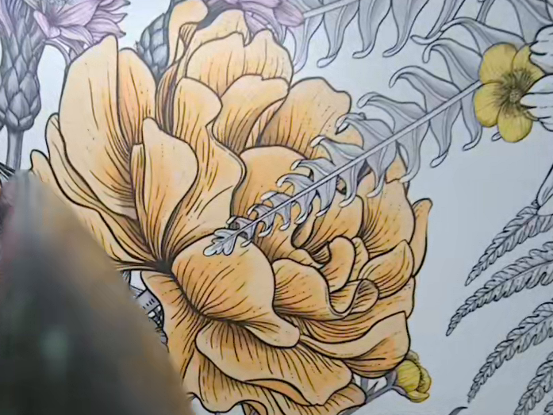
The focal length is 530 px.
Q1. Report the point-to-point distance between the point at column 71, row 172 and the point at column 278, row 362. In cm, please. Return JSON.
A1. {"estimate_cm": 22.8}

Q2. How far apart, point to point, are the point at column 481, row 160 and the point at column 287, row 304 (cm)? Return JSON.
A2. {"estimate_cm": 19.0}

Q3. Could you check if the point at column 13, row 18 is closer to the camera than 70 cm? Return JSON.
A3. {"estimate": true}

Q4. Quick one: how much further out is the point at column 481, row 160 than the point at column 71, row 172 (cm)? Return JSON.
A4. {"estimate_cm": 8.1}

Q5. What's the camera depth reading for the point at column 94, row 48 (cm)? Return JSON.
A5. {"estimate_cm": 41.0}

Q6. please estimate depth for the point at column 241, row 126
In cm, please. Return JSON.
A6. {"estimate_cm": 44.0}

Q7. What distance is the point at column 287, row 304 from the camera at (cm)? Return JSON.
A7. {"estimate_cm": 45.9}

